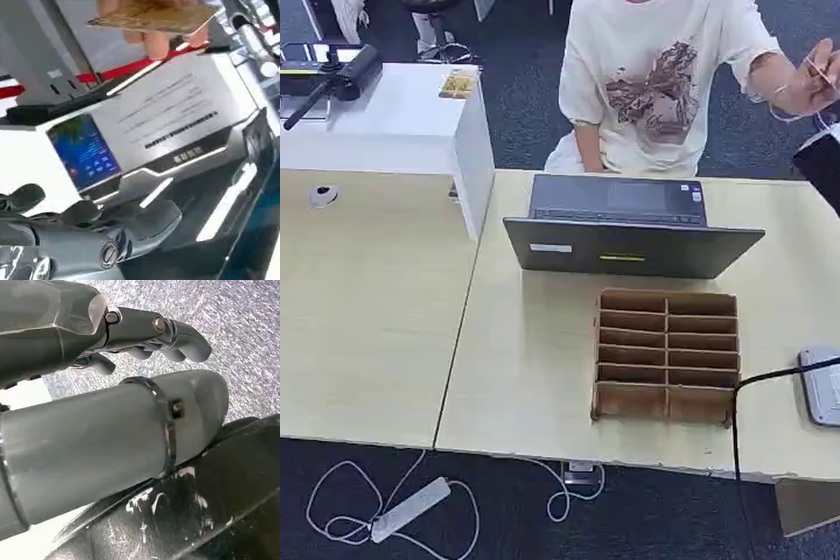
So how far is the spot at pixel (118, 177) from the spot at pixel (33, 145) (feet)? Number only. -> 17.1
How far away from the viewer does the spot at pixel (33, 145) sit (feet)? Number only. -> 12.8
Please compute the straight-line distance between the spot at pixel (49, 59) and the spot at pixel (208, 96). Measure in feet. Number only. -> 22.2
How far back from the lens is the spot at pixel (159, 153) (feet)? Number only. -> 28.3
